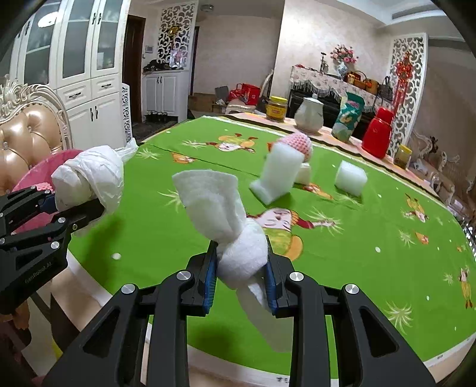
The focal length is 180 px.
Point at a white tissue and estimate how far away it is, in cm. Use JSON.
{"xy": [283, 161], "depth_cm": 28.8}
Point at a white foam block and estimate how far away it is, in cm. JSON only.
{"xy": [351, 178], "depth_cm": 34.7}
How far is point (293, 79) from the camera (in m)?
1.934
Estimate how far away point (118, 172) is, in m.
0.136
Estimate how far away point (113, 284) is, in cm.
14.9
